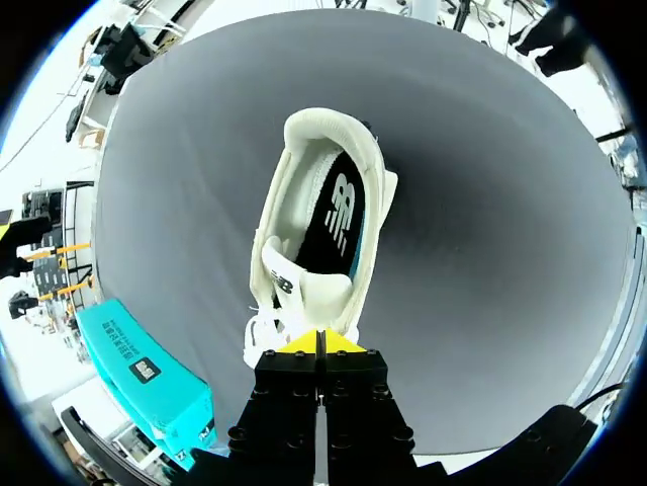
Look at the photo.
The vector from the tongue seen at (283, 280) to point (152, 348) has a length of 44.5 cm.
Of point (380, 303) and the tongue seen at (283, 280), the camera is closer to the tongue seen at (283, 280).
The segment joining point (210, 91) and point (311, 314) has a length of 33.6 cm.
